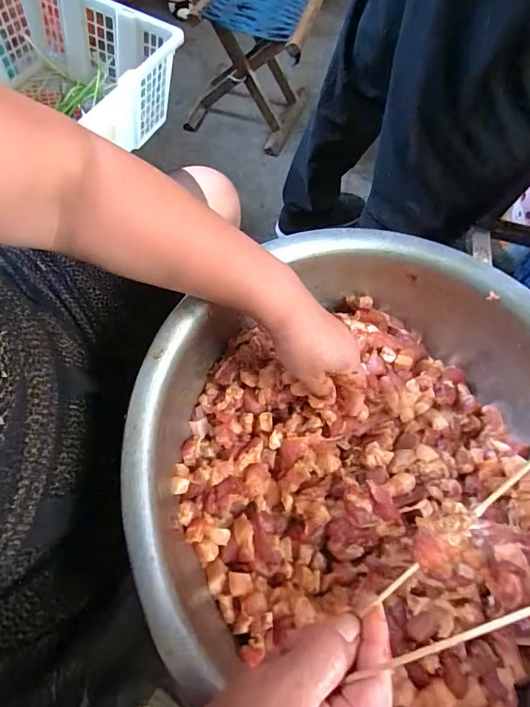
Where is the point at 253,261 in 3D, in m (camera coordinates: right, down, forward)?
(-0.011, -0.077, 0.324)

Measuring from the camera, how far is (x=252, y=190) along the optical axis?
1.066 m

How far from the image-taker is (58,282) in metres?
0.416

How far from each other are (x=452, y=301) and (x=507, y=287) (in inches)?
2.07

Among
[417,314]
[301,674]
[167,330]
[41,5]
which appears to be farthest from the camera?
[41,5]

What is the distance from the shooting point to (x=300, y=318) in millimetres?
353

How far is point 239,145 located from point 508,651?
108.8cm

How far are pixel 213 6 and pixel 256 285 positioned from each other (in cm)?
85.1

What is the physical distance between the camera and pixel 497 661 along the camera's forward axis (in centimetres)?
38.8

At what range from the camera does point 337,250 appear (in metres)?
0.462

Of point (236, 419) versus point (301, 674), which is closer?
point (301, 674)

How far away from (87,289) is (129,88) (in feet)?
1.206

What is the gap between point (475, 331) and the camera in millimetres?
506

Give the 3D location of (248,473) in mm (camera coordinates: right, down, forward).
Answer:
(-21, 111, 436)

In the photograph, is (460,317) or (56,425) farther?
(460,317)

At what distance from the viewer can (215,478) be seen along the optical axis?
0.427 m

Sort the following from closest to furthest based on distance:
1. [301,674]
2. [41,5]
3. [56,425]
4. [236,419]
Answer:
[301,674], [56,425], [236,419], [41,5]

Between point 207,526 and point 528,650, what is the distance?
27.1cm

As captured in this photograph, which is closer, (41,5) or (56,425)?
(56,425)

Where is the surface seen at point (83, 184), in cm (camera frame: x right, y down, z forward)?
(-11.7, -11.1, 24.3)

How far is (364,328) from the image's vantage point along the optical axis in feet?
1.643

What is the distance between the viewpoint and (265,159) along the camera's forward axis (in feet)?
3.476

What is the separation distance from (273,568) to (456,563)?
0.516ft
